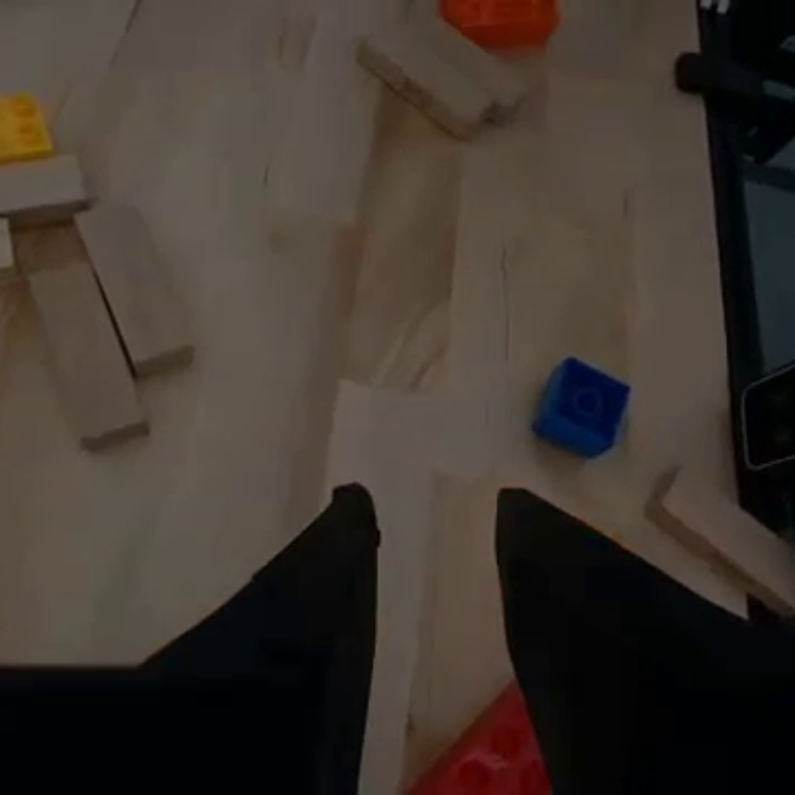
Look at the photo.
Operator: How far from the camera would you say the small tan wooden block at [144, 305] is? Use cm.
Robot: 29.4 cm
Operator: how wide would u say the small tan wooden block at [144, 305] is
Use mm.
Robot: 27 mm
